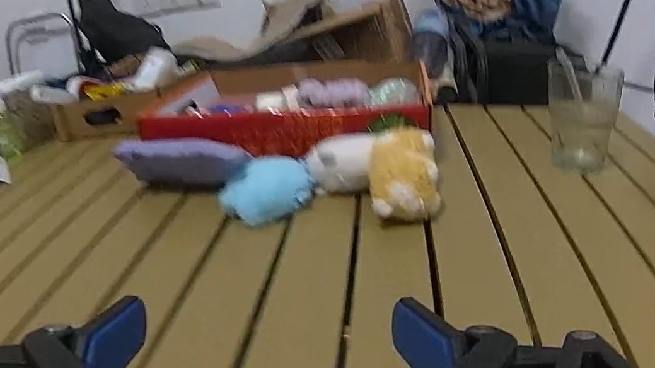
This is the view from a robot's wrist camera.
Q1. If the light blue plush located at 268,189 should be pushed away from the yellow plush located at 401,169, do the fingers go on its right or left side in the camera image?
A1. right

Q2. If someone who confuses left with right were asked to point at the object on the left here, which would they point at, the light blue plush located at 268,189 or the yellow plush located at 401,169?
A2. the yellow plush

